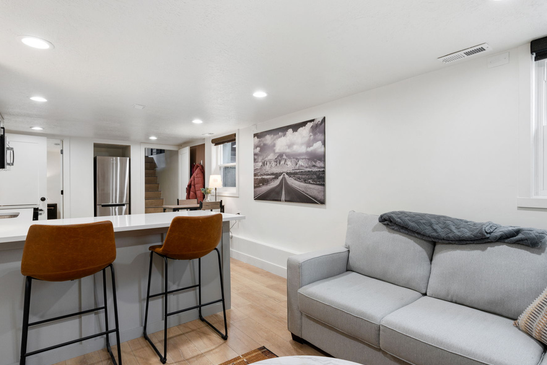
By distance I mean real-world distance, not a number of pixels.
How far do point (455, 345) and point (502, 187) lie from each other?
1.40 meters

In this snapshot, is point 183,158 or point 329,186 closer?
point 329,186

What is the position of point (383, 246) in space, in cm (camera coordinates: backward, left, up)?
(-238, -90, -52)

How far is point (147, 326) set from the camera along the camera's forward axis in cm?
244

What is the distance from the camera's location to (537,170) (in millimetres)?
2120

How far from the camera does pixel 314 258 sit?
2.34m

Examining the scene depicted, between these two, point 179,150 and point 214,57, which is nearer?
point 214,57

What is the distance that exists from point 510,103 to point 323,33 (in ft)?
4.95

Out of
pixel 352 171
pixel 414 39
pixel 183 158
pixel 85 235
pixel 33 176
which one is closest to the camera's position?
pixel 85 235

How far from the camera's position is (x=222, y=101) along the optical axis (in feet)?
11.5

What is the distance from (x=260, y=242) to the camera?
4.64 meters

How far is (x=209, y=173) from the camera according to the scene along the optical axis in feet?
19.2

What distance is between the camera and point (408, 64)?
8.12 ft

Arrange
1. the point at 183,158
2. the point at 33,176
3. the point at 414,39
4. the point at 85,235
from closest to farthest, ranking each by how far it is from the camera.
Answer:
the point at 85,235 → the point at 414,39 → the point at 33,176 → the point at 183,158

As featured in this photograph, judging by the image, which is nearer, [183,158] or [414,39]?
[414,39]

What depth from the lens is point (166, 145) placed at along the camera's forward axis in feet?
23.1

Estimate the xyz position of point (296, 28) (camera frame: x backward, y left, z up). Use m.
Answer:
(-1.90, -0.15, 1.00)

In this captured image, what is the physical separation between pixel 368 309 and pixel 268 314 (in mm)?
1319

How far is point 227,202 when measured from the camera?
216 inches

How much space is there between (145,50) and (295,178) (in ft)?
7.88

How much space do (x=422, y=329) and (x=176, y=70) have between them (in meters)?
2.64

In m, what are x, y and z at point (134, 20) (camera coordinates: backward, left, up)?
(-1.78, 0.84, 0.98)

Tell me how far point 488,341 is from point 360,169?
6.68 feet
